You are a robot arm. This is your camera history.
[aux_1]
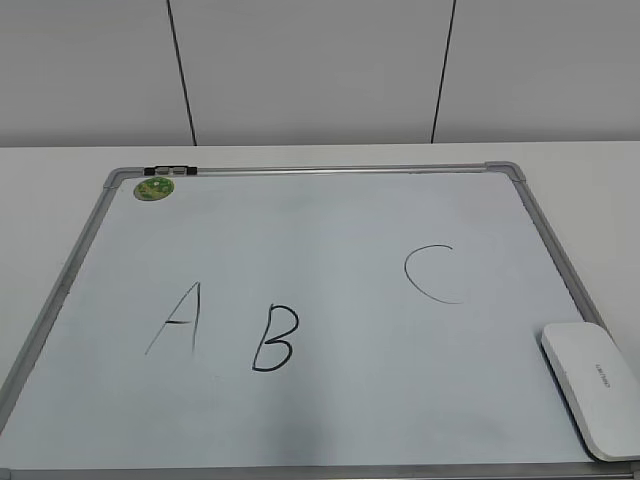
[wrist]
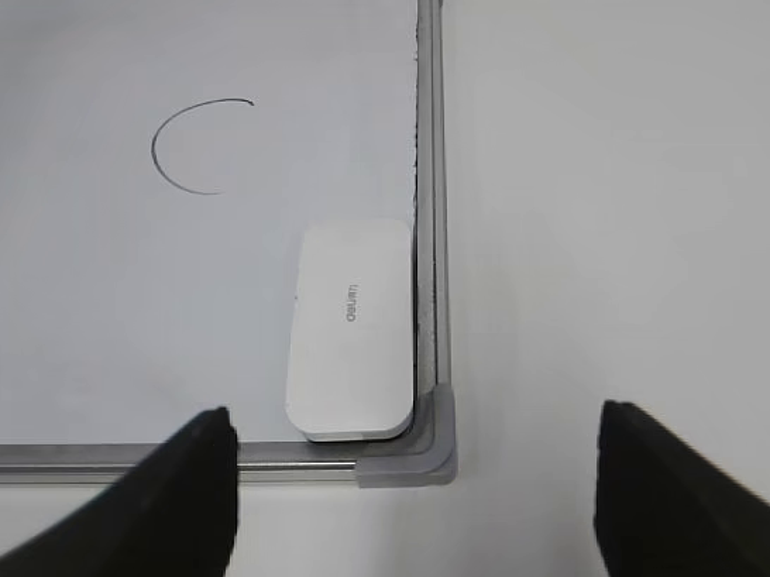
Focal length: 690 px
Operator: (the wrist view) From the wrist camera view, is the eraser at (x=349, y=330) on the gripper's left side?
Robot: yes
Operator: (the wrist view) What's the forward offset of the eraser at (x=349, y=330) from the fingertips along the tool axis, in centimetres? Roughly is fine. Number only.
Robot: 22
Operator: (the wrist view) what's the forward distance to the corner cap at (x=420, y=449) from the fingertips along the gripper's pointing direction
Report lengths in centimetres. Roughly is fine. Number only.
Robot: 18
